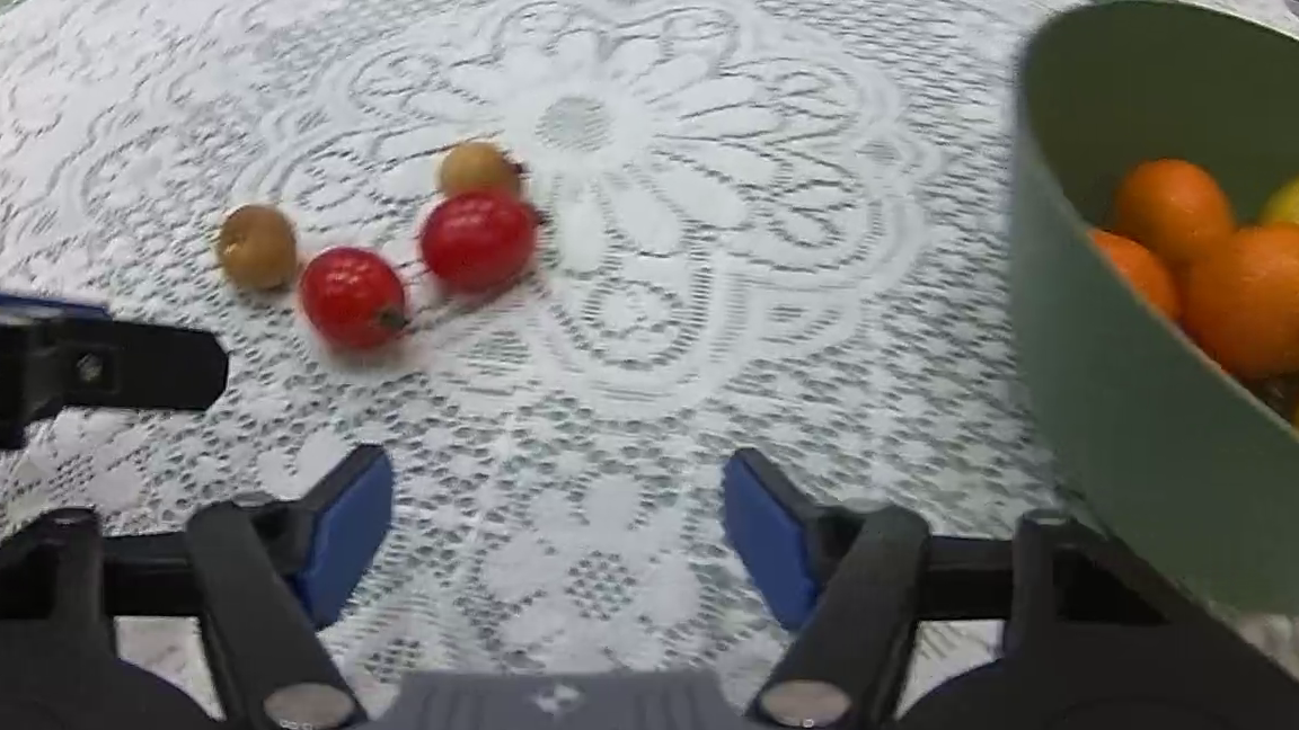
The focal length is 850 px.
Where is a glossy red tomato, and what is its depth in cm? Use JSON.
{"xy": [355, 300], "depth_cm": 22.5}
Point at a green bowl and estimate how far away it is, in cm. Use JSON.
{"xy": [1182, 462], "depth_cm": 12.3}
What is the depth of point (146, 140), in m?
0.340
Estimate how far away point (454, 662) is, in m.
0.171
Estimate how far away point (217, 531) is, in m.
0.086
